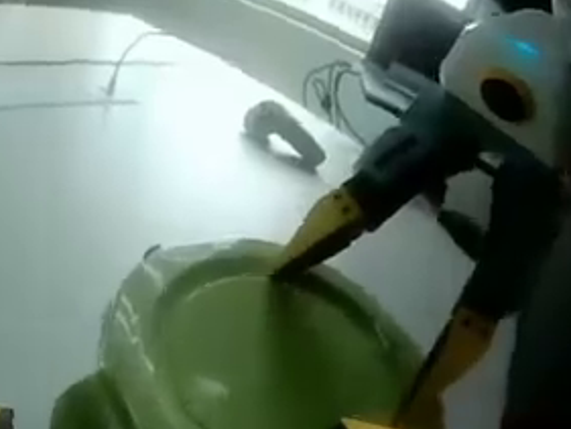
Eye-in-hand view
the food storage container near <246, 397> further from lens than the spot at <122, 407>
yes
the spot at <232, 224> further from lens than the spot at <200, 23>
no
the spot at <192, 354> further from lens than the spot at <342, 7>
no
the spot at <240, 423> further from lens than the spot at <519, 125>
no
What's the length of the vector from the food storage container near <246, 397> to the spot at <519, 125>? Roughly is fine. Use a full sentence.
The estimated distance from the spot at <519, 125> to the food storage container near <246, 397> is 6 inches.
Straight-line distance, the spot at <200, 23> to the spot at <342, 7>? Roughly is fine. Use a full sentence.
Going straight from the spot at <200, 23> to the spot at <342, 7> covers 22 inches.
